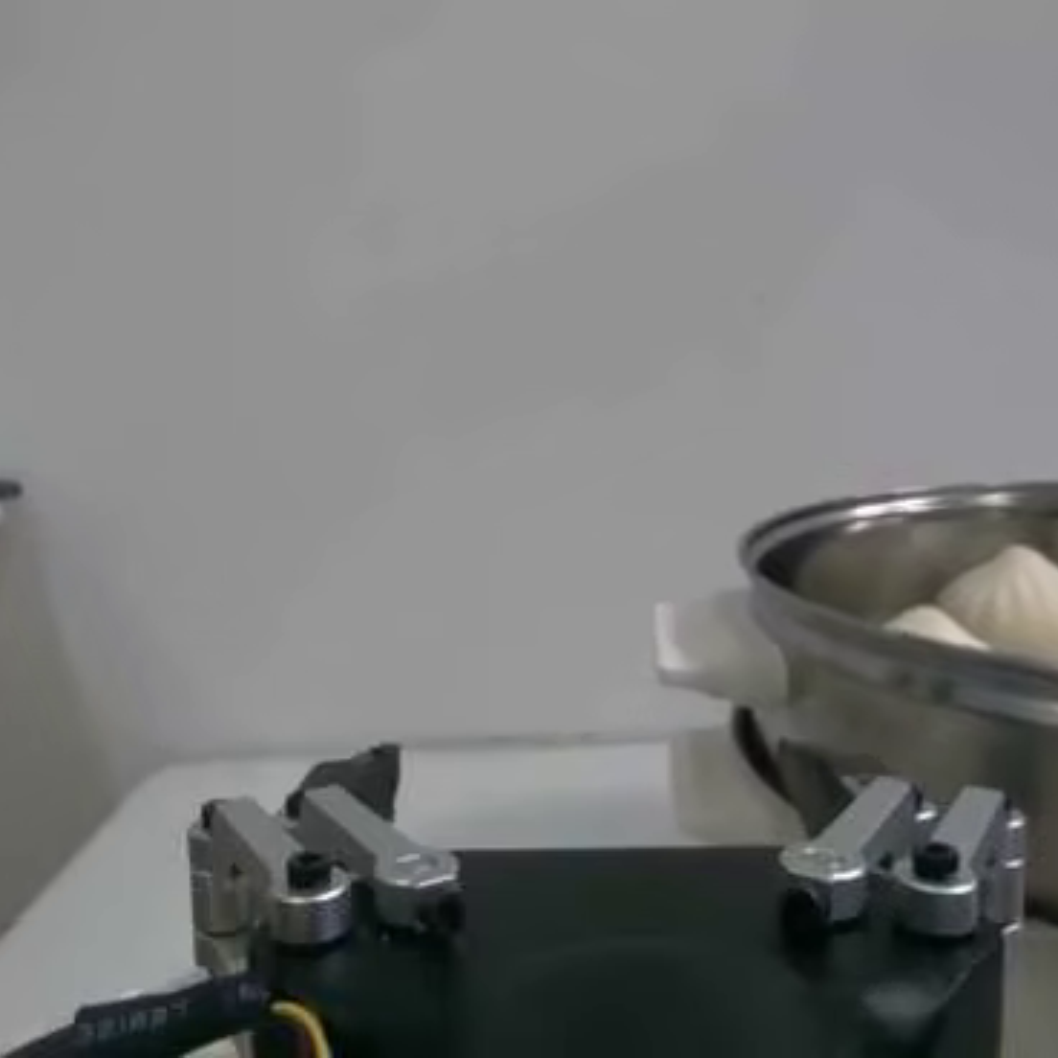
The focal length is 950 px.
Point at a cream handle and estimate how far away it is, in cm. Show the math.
Pixel: (717, 656)
Endpoints: (654, 648), (777, 648)
Span in pixels = 777 − 654 = 123 px
Real span ≈ 4.6 cm
Depth = focal length × real span / span in pixels = 950 × 4.6 / 123 = 35.5 cm
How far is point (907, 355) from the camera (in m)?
0.662
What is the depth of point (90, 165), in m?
0.646
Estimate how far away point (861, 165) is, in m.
0.632
